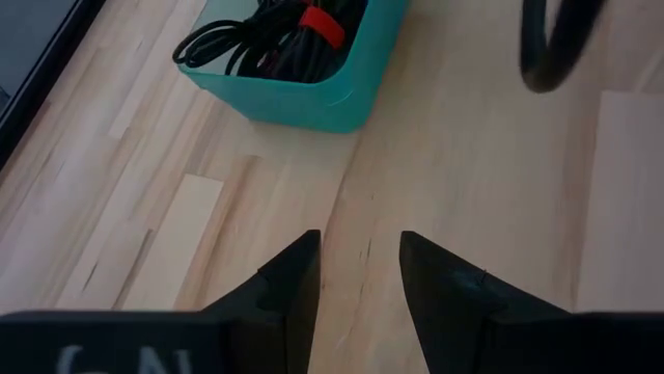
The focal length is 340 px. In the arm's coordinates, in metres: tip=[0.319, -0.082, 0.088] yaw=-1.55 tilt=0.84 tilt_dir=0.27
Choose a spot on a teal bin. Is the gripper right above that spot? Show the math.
Teal bin: at (326, 105)
Spot straight below the gripper: (397, 294)
Gap right in the picture ≈ -0.027 m
Gap up in the picture ≈ 0.103 m
Picture right, in the arm's axes = (cos(yaw), sin(yaw)) = (cos(-1.55), sin(-1.55)) = (0.021, -1.000)
Picture up, in the arm's axes = (-sin(yaw), cos(yaw)) = (1.000, 0.021)
Move = gap right × picture right + gap up × picture up = -0.027 × (0.021, -1.000) + 0.103 × (1.000, 0.021) = (0.102, 0.029) m
New position = tip + move = (0.319, -0.082) + (0.102, 0.029) = (0.421, -0.053) m
Distance to move = √(0.102² + 0.029²) = 0.106 m
Lined up (within 0.02 m)? 0.106 ≥ 0.02, so no
